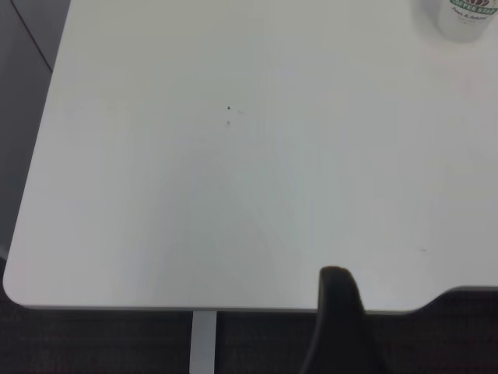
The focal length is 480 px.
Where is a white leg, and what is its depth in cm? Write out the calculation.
Position in the image: (205, 343)
Opposite edges: (191, 341), (215, 342)
Span in pixels = √((215 − 191)² + (342 − 341)²) = 24 px
Actual span ≈ 6.1 cm
Distance = focal length × actual span / span in pixels = 480 × 6.1 / 24 = 122.0 cm
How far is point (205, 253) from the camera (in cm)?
49.2
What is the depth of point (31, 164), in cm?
54.0
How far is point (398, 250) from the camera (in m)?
0.49
